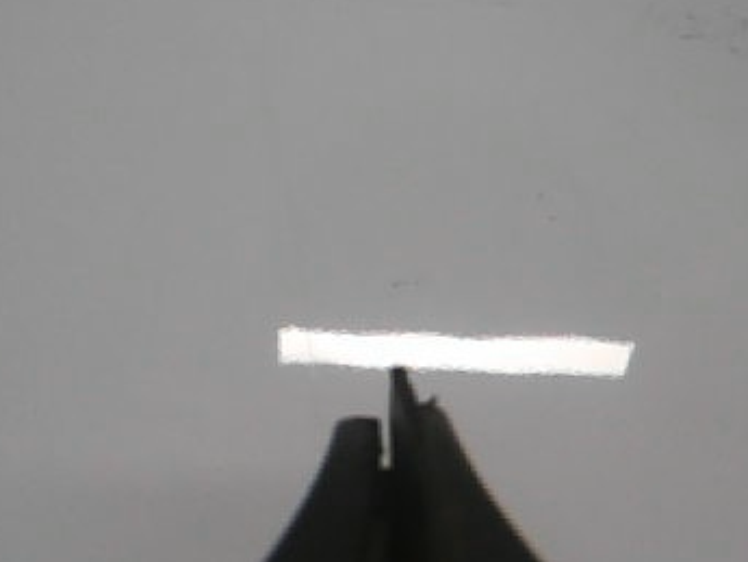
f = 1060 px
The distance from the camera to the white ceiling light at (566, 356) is 34 centimetres.
